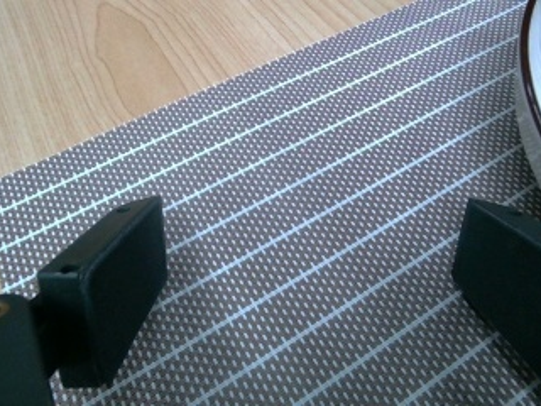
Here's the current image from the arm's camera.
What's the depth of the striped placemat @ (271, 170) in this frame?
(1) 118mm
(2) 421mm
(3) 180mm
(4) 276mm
1
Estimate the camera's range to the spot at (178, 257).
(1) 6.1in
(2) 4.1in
2
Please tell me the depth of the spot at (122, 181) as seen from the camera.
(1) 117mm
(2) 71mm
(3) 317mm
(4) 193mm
1
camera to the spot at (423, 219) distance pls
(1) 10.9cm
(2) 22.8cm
1
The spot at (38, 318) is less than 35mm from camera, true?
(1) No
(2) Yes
1
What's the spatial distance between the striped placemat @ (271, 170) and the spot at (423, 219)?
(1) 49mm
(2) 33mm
1
